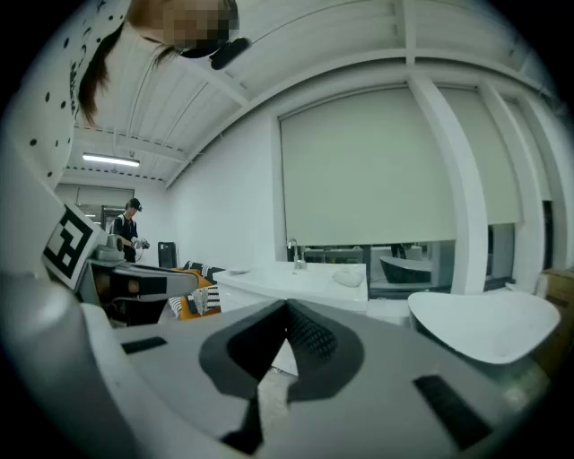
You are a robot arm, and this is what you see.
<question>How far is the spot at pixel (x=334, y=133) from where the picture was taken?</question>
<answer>113 centimetres.</answer>
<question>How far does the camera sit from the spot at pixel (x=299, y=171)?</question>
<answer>132 centimetres.</answer>
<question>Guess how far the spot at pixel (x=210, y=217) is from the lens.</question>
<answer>181 centimetres.</answer>
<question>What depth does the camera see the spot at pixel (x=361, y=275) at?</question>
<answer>66 centimetres.</answer>
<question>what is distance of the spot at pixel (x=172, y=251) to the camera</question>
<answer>251 centimetres.</answer>
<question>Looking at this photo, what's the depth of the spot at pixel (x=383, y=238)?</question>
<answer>96 centimetres.</answer>
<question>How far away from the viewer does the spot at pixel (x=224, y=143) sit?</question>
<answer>170 centimetres.</answer>
